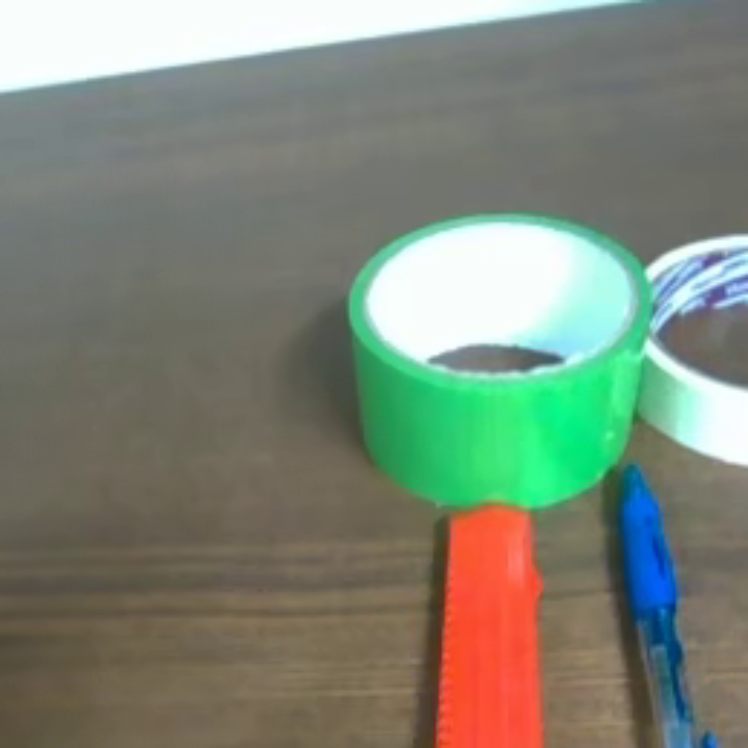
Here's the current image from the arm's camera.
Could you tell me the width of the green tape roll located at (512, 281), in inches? 3.2 inches
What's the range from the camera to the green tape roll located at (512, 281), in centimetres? 32.1 centimetres
